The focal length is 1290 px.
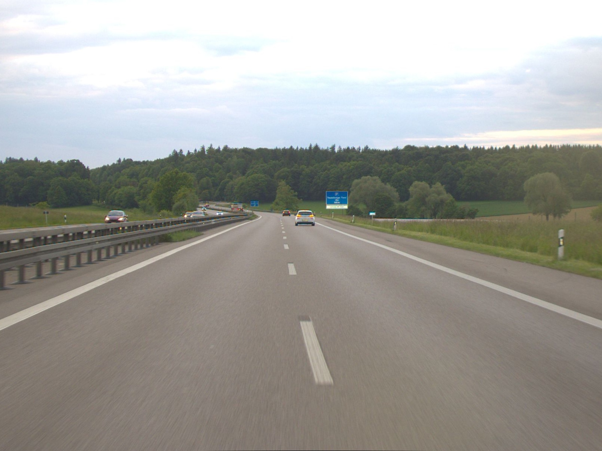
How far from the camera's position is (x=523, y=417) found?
933 cm

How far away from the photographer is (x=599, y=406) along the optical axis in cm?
992

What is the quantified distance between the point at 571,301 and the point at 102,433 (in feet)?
45.0

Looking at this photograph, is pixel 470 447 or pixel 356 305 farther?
pixel 356 305

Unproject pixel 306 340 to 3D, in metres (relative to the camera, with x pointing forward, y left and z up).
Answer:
(14.49, -0.06, -1.28)

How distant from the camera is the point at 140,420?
906 cm

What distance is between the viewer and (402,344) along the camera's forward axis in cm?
1414

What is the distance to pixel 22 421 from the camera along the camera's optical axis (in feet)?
29.4

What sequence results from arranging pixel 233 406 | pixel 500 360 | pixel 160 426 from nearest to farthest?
pixel 160 426, pixel 233 406, pixel 500 360

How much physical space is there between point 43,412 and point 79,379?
1.79m

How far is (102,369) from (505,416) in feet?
13.4

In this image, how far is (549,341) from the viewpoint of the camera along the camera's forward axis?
14752 millimetres

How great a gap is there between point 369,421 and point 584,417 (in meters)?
1.63

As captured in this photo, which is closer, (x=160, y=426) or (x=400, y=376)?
(x=160, y=426)

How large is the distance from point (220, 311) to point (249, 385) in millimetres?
7313

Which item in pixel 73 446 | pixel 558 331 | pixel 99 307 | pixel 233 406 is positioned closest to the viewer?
pixel 73 446

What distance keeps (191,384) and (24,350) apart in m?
3.08

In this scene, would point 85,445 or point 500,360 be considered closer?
point 85,445

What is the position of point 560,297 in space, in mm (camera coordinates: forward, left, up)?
(21936, -4426, -1225)

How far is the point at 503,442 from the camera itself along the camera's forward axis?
8323 millimetres

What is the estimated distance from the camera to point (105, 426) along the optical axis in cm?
875

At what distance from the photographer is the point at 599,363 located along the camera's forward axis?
1270cm

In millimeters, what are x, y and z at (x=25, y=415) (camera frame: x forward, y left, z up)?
(9202, 1962, -1345)
